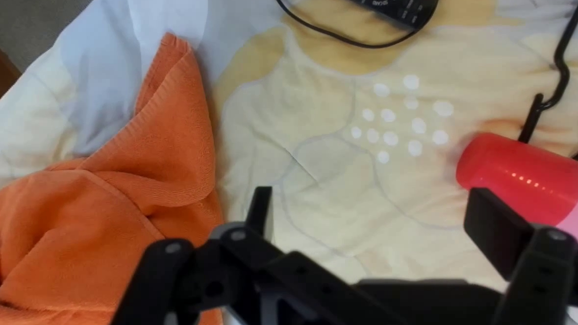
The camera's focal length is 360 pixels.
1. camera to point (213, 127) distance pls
40.4 cm.
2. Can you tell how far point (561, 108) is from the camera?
34.4 cm.
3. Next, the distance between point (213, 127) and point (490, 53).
29.1 cm.
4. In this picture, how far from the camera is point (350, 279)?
43.6 cm.
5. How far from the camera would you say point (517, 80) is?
34.0 cm.
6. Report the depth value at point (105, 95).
41.5 cm.
